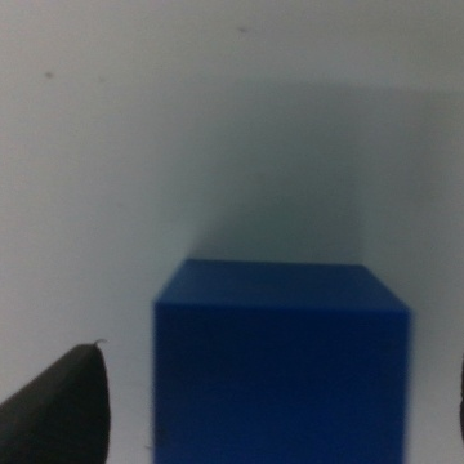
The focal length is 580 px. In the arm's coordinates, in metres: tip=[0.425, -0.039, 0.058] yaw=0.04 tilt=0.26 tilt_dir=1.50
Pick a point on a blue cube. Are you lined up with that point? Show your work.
Blue cube: pixel (281, 335)
Spot straight below the gripper: (289, 371)
Offset right in the image ~ -0.002 m
Offset up in the image ~ 0.007 m
Image right, in the arm's axes = (cos(yaw), sin(yaw)) = (cos(0.04), sin(0.04)) = (0.999, 0.040)
Image up, in the arm's axes = (-sin(yaw), cos(yaw)) = (-0.040, 0.999)
Move = offset right * image right + offset up * image up = -0.002 * (0.999, 0.040) + 0.007 * (-0.040, 0.999) = (-0.002, 0.007) m
Target = tip + move = (0.425, -0.039) + (-0.002, 0.007) = (0.423, -0.032) m
Length of the move = sqrt((-0.002)**2 + 0.007**2) = 0.007 m
Lined up (within 0.02 m)? 0.007 < 0.02, so yes
